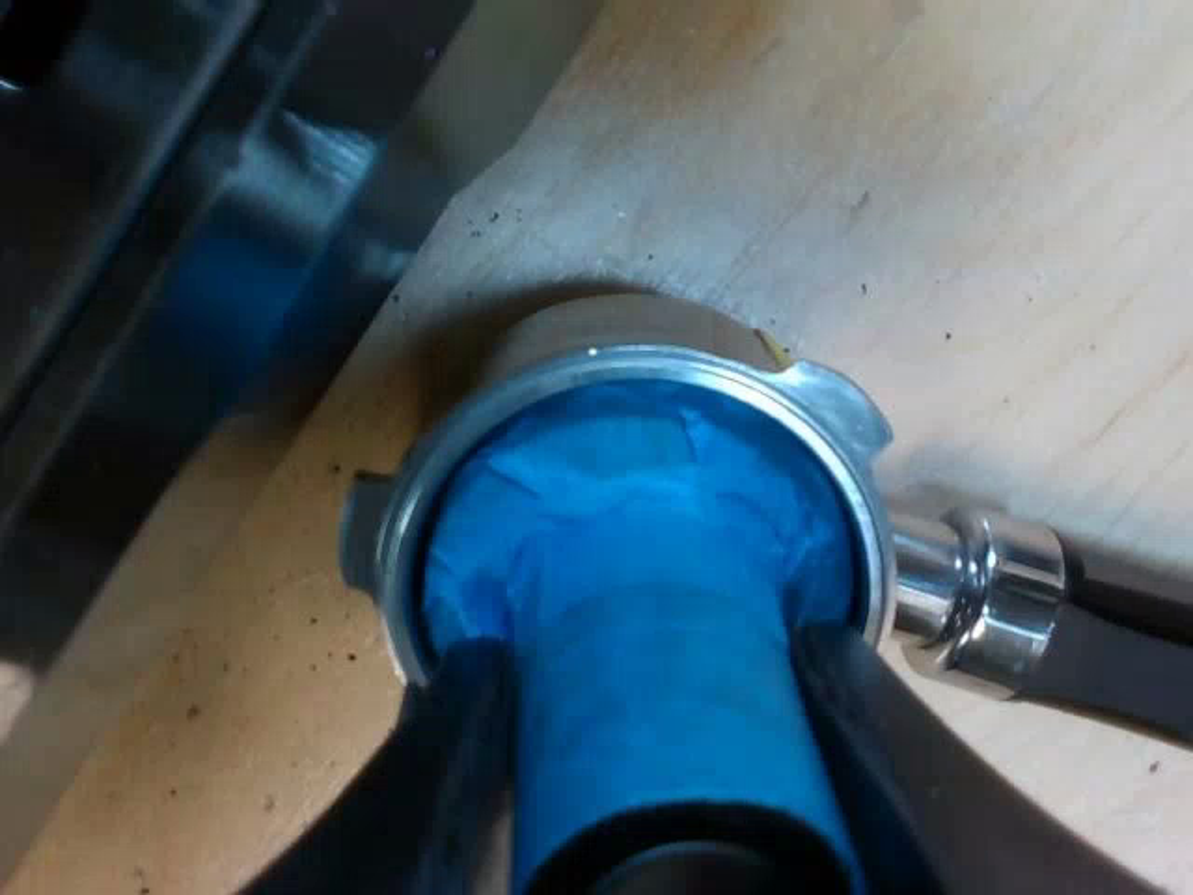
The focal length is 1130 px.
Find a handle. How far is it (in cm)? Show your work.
Position in the image: (1013, 610)
Edges: (1026, 697), (1063, 539)
Apparent size = √((1063 − 1026)² + (697 − 539)²) = 162 px
Physical size ≈ 2.3 cm
Distance from the camera = focal length × physical size ÷ apparent size = 1130 × 2.3 ÷ 162 = 16.0 cm
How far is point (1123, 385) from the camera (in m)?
0.17
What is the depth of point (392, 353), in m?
0.16
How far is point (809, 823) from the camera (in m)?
0.08
